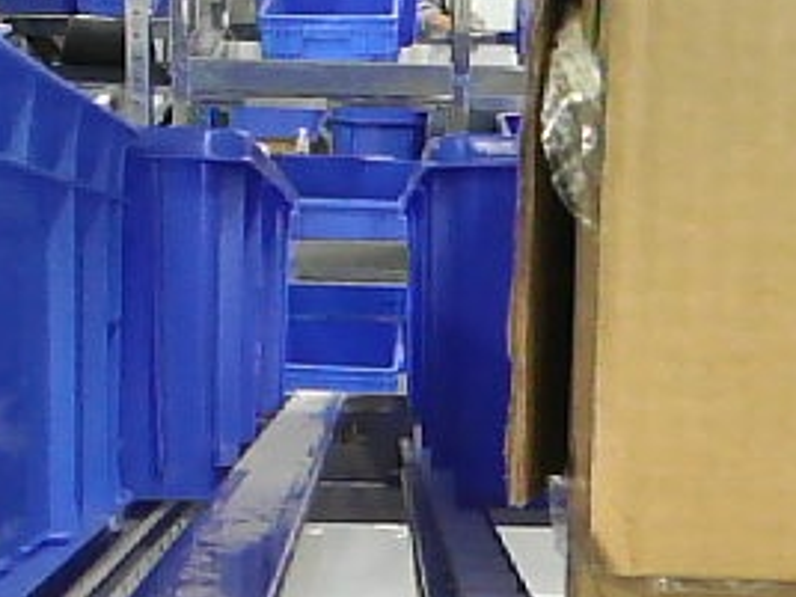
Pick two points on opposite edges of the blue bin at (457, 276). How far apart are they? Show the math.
Real size ~ 15.6 cm
Edges: (449, 475), (464, 136)
Size in the image = sqrt((464 - 449)**2 + (475 - 136)**2) = 339 px
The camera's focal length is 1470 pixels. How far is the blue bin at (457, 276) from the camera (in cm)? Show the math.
Distance = focal length * real size / size in the image = 1470 * 15.6 / 339 = 67.6 cm
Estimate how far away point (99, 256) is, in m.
0.552
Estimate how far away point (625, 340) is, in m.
0.339
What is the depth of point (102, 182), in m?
0.544
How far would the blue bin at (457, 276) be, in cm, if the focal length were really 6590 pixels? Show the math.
Distance = focal length * real size / size in the image = 6590 * 15.6 / 339 = 303.3 cm
